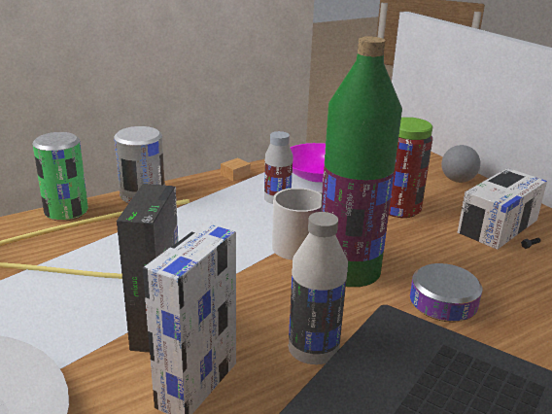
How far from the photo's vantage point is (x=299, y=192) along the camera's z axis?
2.933ft

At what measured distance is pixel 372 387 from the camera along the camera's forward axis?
634 millimetres

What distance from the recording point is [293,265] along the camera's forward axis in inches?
25.37

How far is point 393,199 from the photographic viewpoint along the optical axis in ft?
3.19

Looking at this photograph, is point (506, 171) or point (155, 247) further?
point (506, 171)

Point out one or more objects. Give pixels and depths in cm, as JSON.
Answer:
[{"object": "jar", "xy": [411, 167], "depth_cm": 94.0}, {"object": "can", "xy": [60, 176], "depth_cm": 90.7}, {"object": "mug", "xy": [293, 221], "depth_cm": 83.8}, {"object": "bottle", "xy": [318, 293], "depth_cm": 63.5}]

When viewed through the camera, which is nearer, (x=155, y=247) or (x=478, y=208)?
(x=155, y=247)

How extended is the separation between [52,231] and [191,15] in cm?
63.1

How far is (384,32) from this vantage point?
8.706ft

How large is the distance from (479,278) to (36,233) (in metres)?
0.63

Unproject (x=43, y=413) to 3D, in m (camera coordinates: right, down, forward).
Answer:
(-0.220, 0.195, 0.586)

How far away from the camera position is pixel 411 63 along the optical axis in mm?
1234

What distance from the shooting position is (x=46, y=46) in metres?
1.20

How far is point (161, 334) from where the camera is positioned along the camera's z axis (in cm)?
56.3

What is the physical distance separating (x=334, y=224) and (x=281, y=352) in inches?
6.81

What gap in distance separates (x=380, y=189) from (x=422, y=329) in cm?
17.2

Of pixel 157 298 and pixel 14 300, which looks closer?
pixel 157 298

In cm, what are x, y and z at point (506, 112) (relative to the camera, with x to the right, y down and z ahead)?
(39.7, -16.3, 106.8)
